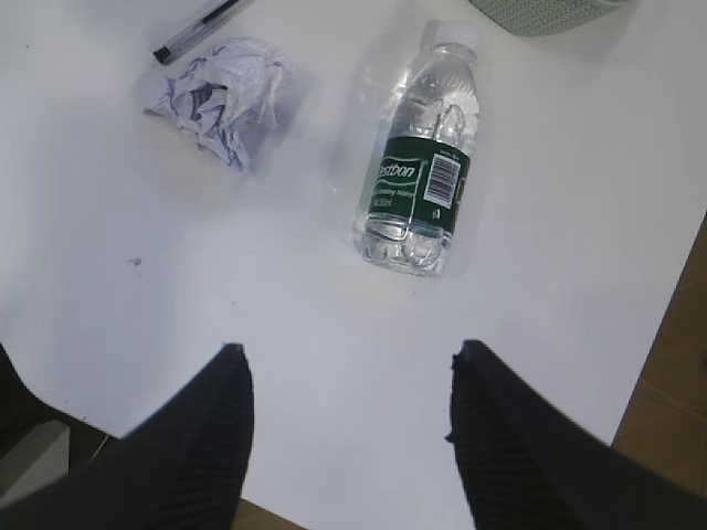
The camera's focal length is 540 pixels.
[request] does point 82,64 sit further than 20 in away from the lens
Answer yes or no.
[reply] No
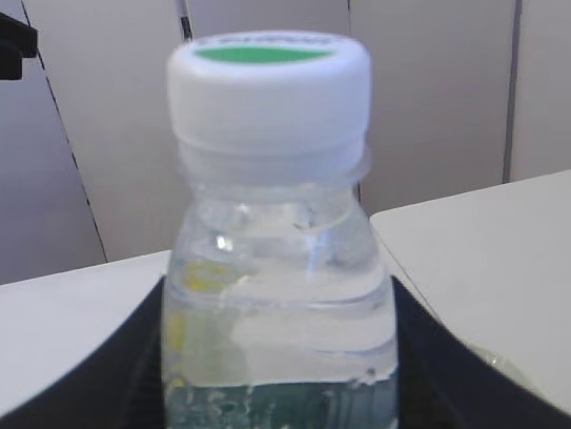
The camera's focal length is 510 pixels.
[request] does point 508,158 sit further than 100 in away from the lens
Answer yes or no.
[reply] No
